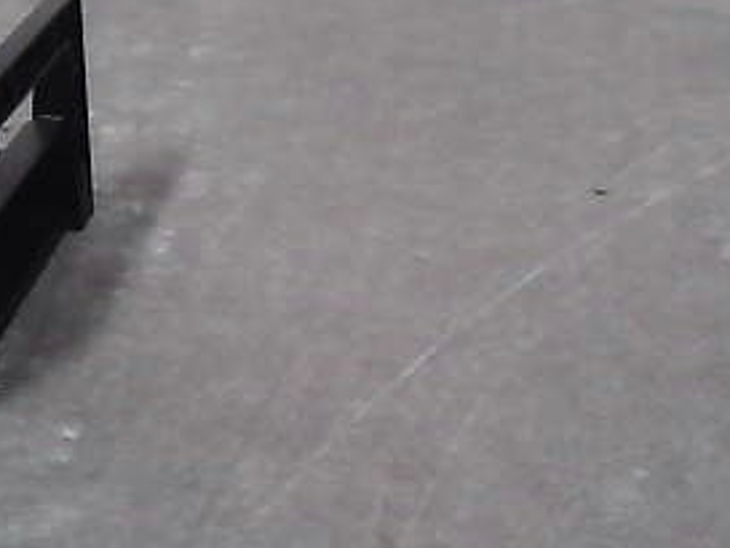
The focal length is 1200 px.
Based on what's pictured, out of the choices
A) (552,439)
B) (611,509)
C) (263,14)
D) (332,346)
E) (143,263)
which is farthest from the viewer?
(263,14)

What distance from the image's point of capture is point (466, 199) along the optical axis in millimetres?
442

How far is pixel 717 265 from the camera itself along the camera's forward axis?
16.33 inches

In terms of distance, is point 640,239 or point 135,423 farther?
point 640,239

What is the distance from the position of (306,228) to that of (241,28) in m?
0.186

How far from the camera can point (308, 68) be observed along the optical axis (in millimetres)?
533

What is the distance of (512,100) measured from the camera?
0.522 metres

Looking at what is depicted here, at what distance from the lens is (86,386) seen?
1.092 feet

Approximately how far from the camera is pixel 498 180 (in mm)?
457

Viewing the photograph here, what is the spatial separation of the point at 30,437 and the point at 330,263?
122 millimetres

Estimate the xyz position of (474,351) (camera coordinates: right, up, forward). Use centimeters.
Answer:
(3.3, -2.3, 36.1)

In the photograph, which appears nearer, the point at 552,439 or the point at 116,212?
the point at 552,439

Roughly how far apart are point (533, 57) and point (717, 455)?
27.9 cm

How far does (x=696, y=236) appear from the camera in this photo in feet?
1.418

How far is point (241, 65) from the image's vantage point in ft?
1.739

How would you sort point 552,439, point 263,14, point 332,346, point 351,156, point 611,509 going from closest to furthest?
point 611,509
point 552,439
point 332,346
point 351,156
point 263,14

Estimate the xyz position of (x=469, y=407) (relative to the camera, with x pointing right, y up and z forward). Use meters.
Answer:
(0.029, -0.038, 0.338)

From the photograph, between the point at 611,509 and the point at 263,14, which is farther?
the point at 263,14

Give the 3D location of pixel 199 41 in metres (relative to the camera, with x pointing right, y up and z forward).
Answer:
(-0.075, 0.105, 0.547)

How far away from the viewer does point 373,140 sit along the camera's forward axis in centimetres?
47.8

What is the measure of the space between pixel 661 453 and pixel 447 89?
24.0 centimetres

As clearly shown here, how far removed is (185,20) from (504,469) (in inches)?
12.86

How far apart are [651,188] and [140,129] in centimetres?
19.7
